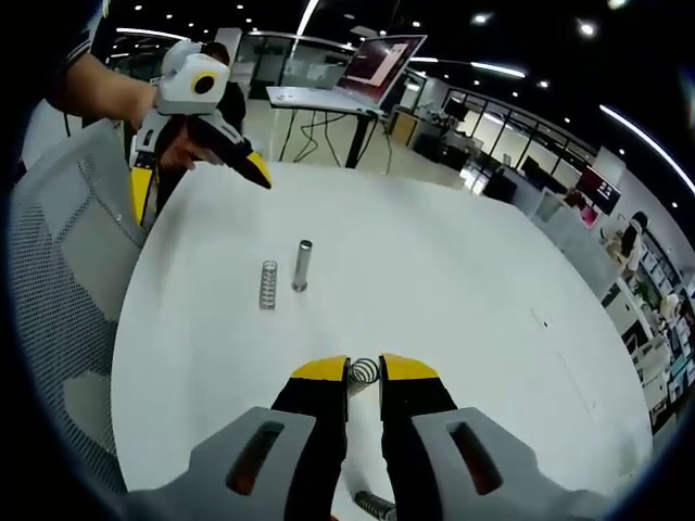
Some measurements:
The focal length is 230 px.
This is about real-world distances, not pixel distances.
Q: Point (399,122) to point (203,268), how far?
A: 489.7 centimeters
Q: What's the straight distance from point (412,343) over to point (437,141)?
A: 475.6 centimeters
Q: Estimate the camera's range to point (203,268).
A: 21.0 centimeters
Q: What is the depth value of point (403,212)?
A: 43.7 centimeters
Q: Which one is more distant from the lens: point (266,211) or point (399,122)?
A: point (399,122)
